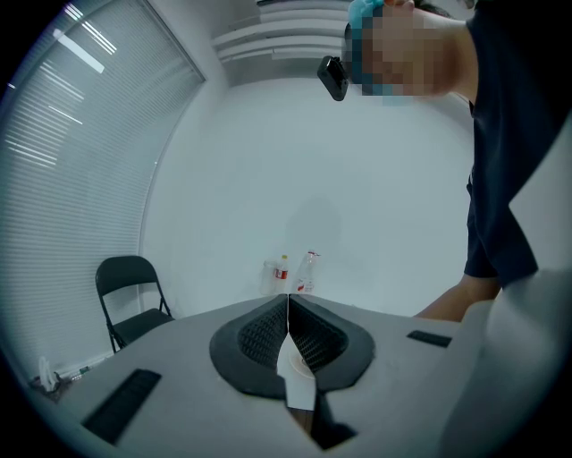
Operator: Tell me how far into the scene pixel (403, 299) sits, measured from the camera. I need it in m. Just the number.
Robot: 0.633
Operator: Which is nearer to us in this shot, pixel (235, 146) or pixel (412, 236)?
Robot: pixel (412, 236)
Operator: I'd like the distance from the camera to pixel (201, 169). I need it in m. Just the number.
Robot: 0.973
Operator: distance camera pixel (172, 267)
I need it in m. Just the number.
Robot: 0.942
Operator: Work out how far pixel (328, 127) is from the camera's viewpoint. I need it in m. Just the number.
Robot: 0.832
